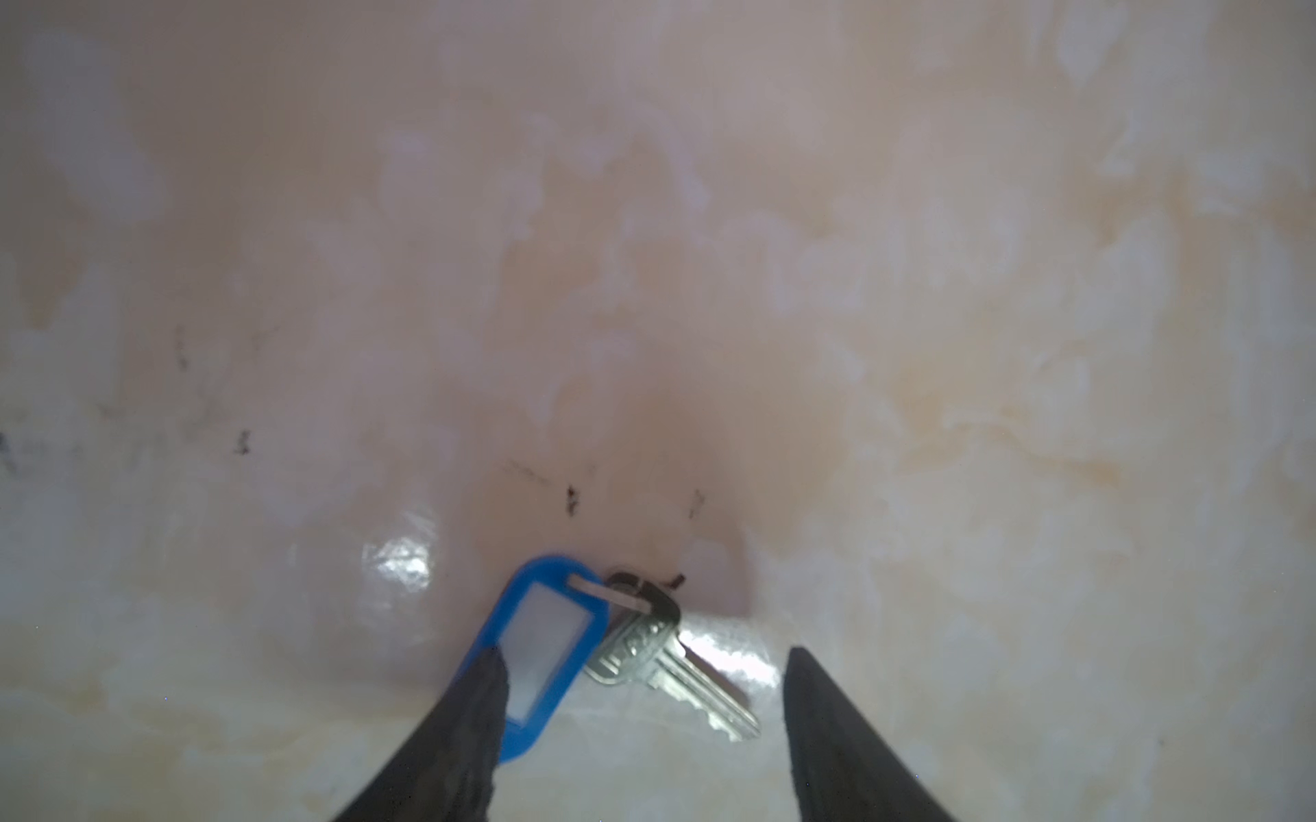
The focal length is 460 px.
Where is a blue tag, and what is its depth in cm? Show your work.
Location: (545, 626)
Edge pixels: (484, 625), (571, 682)
Size in the image = sqrt((571 - 484)^2 + (682 - 625)^2) = 104 px
True size: about 2.3 cm
Depth = focal length * true size / size in the image = 460 * 2.3 / 104 = 10.2 cm
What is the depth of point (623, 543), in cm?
9.7
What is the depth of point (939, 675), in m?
0.118
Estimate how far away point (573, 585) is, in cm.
9.7
